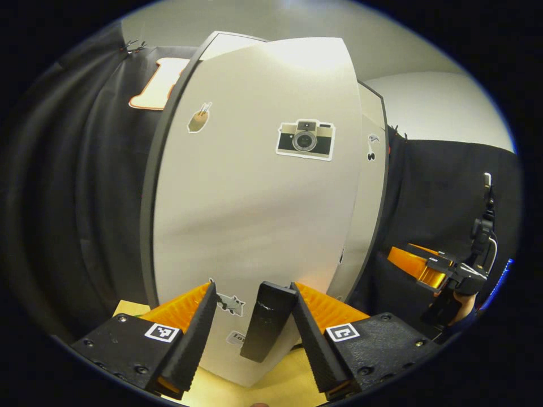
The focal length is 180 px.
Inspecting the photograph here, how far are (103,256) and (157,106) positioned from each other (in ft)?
2.08

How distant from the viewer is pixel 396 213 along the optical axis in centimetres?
99.8

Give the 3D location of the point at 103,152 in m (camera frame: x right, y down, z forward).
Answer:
(-0.542, -0.198, 0.377)

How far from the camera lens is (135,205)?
18.40 inches

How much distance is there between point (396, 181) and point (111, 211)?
4.822 ft

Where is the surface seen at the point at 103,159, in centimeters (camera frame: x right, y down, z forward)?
(-54.3, -17.1, 38.1)

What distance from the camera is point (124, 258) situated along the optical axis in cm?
45.8

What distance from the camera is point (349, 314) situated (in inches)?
3.33

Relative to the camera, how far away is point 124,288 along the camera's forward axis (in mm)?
464

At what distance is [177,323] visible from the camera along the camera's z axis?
0.226 feet

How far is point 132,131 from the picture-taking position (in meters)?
0.42

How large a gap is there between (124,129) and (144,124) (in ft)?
0.25

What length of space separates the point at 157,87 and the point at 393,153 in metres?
1.33

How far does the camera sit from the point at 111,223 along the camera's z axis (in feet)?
1.40

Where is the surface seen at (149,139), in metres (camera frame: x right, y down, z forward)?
(-0.385, -0.239, 0.450)

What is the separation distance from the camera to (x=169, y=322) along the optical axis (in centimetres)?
6.8
